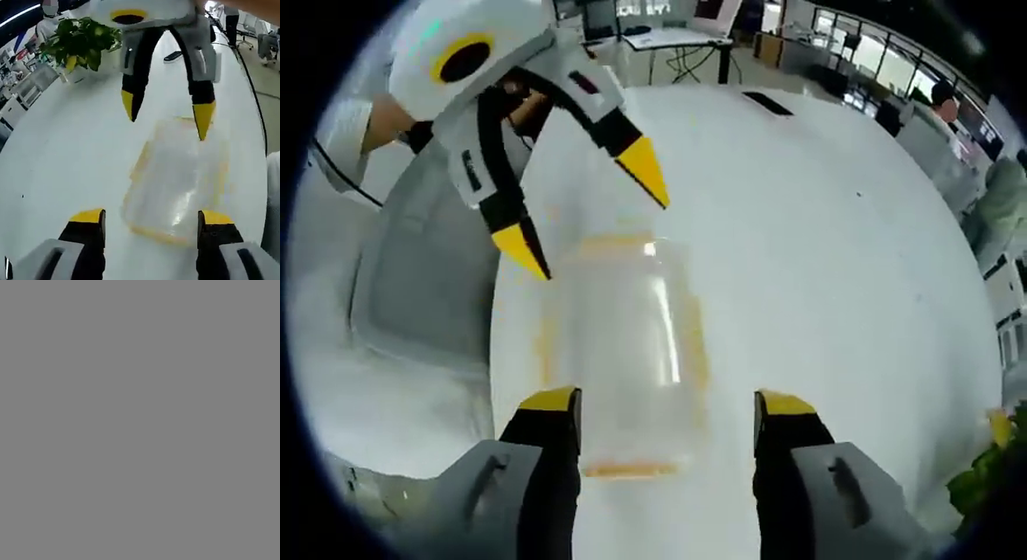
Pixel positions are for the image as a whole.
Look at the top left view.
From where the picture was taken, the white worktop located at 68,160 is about 33.6 cm away.
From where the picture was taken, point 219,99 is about 32.1 cm away.
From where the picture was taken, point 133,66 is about 15.3 cm away.
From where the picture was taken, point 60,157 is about 35.3 cm away.
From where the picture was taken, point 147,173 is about 25.7 cm away.
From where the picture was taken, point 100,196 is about 25.3 cm away.
